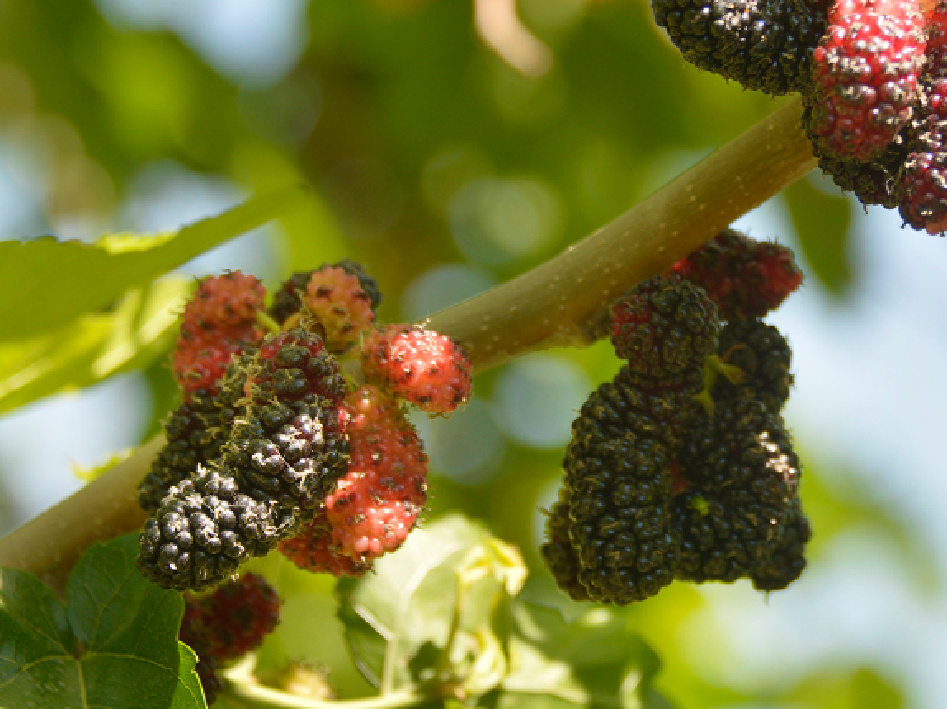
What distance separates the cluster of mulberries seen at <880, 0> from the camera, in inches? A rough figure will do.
7 in, roughly.
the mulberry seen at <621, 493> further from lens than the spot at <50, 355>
No.
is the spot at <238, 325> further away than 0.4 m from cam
No.
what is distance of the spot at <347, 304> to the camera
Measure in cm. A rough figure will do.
About 21 cm.
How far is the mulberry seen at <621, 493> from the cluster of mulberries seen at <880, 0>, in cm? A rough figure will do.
The distance is about 6 cm.
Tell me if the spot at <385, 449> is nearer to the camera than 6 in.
No.
